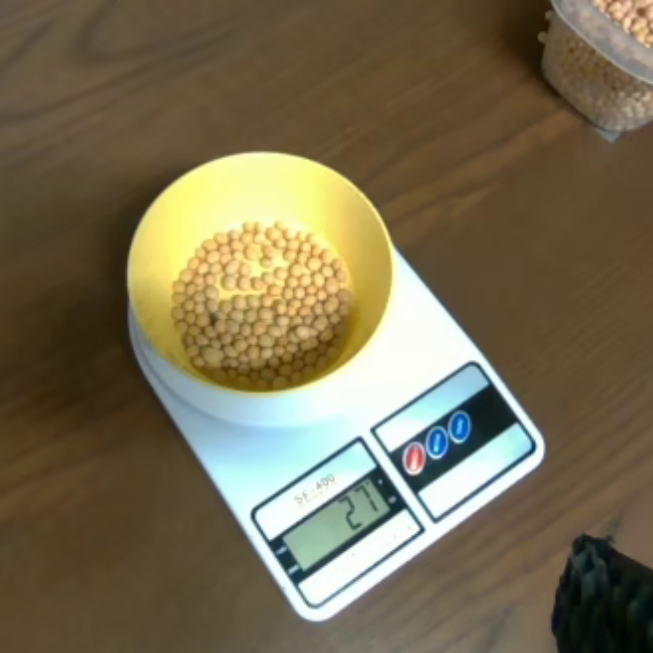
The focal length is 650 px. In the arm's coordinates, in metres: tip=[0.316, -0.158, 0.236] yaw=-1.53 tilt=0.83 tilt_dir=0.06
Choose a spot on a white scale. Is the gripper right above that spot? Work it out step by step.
White scale: pixel (349, 488)
Spot straight below the gripper: (258, 603)
Error right in the image: about 0.044 m
Error up in the image: about 0.053 m
Image right, in the arm's axes = (cos(yaw), sin(yaw)) = (cos(-1.53), sin(-1.53)) = (0.041, -0.999)
Image up, in the arm's axes = (-sin(yaw), cos(yaw)) = (0.999, 0.041)
Move = error right * image right + error up * image up = 0.044 * (0.041, -0.999) + 0.053 * (0.999, 0.041) = (0.055, -0.042) m
New position = tip + move = (0.316, -0.158) + (0.055, -0.042) = (0.371, -0.200) m
Length of the move = sqrt(0.055^2 + (-0.042)^2) = 0.069 m
Lined up (within 0.02 m)? 0.069 >= 0.02, so no
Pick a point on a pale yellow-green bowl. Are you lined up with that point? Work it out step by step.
Pale yellow-green bowl: pixel (259, 186)
Spot straight below the gripper: (258, 603)
Error right in the image: about 0.000 m
Error up in the image: about 0.193 m
Image right, in the arm's axes = (cos(yaw), sin(yaw)) = (cos(-1.53), sin(-1.53)) = (0.041, -0.999)
Image up, in the arm's axes = (-sin(yaw), cos(yaw)) = (0.999, 0.041)
Move = error right * image right + error up * image up = 0.000 * (0.041, -0.999) + 0.193 * (0.999, 0.041) = (0.193, 0.008) m
New position = tip + move = (0.316, -0.158) + (0.193, 0.008) = (0.509, -0.150) m
Length of the move = sqrt(0.193^2 + 0.008^2) = 0.193 m
Lined up (within 0.02 m)? 0.193 >= 0.02, so no
